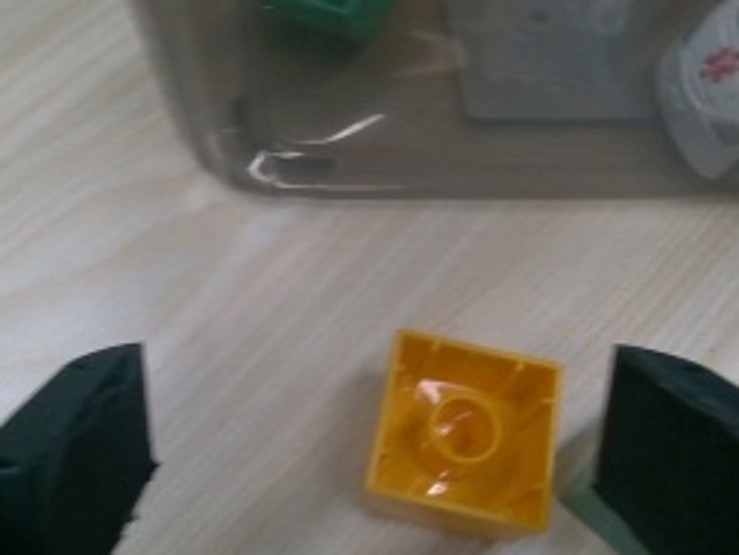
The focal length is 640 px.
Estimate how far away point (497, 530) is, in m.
0.12
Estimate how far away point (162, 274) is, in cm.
15.1
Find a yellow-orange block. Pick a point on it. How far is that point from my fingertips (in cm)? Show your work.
Where the fingertips would meet: pixel (373, 395), depth ≈ 11.4 cm
Yellow-orange block: pixel (458, 474), depth ≈ 11.6 cm
Ahead = object depth - fingertip depth = 11.6 - 11.4 = 0.2 cm
Right of the fingertips ≈ 1.6 cm
Down from the fingertips ≈ 1.5 cm
Total distance = √(ahead² + right² + down²) = √(0.2² + 1.6² + 1.5²) = 2.2 cm
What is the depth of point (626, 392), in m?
0.09
